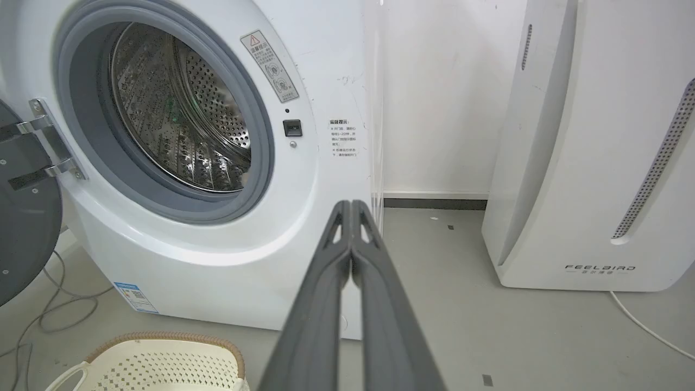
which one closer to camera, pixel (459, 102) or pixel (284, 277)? Pixel (284, 277).
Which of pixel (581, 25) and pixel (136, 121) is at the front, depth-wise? Pixel (581, 25).
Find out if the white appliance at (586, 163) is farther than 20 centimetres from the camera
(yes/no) Yes.
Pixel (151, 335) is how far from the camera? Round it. 47 centimetres.
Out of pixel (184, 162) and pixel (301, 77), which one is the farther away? Pixel (184, 162).
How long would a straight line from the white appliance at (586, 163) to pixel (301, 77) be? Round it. 49 centimetres.
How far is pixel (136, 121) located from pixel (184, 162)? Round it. 11 centimetres.
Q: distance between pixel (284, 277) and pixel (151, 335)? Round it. 26 centimetres.
